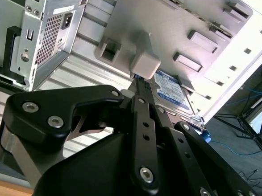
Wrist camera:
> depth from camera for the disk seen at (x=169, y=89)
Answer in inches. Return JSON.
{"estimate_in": 11.8}
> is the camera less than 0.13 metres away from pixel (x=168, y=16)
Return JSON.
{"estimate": false}
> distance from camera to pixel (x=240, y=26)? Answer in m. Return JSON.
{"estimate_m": 0.316}
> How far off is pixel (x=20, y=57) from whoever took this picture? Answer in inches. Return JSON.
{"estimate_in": 7.1}
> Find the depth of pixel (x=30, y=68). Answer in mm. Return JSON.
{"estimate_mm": 187}
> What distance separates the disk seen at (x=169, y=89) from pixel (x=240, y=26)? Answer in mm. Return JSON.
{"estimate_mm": 172}
